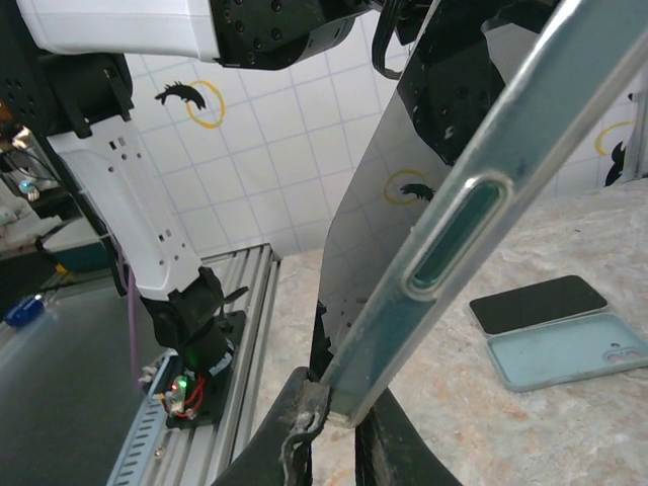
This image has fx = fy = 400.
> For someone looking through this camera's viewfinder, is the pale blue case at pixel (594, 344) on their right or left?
right
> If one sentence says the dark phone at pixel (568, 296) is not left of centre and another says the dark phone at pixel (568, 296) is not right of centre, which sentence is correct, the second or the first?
the first
